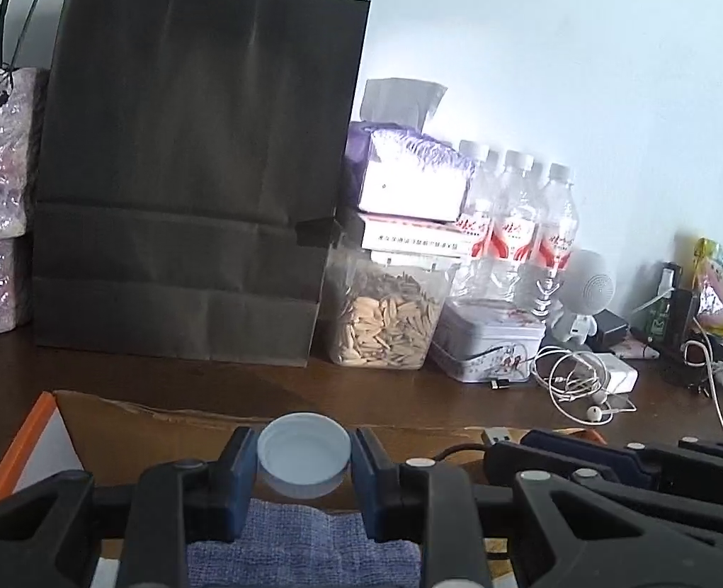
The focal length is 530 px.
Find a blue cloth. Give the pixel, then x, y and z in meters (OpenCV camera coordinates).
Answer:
(302, 555), at (-0.019, 0.090, 0.167)

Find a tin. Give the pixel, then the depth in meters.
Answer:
(490,338), 0.506 meters

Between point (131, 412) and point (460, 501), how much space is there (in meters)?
0.21

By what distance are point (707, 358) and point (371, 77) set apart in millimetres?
611

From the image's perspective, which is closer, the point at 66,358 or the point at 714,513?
the point at 714,513

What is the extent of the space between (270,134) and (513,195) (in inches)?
11.90

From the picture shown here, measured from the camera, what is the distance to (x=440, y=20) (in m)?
0.52

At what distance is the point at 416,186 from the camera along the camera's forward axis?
1.424 feet

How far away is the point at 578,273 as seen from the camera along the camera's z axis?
0.62 meters

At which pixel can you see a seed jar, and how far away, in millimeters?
(384, 314), 483 millimeters

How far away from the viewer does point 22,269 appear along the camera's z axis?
16.17 inches

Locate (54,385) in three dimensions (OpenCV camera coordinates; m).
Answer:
(-0.239, 0.071, 0.359)

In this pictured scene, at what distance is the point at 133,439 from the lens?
25.4cm

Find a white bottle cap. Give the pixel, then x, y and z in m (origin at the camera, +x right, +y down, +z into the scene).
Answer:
[304, 453], at (-0.015, 0.043, 0.136)

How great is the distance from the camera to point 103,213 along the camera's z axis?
394 millimetres

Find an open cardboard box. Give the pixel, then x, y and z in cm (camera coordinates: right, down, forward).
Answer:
(168, 427), at (-9.9, 6.9, 25.5)

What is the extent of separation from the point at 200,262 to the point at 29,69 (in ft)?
0.74

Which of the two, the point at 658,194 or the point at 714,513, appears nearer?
the point at 714,513

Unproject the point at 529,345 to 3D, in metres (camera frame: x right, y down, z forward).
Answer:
(0.175, 0.052, 0.531)

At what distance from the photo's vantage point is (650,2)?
0.57 m

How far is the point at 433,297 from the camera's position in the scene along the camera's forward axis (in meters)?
0.50

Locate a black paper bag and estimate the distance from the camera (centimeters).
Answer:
(196, 172), 40.7 centimeters

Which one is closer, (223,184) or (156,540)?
(156,540)
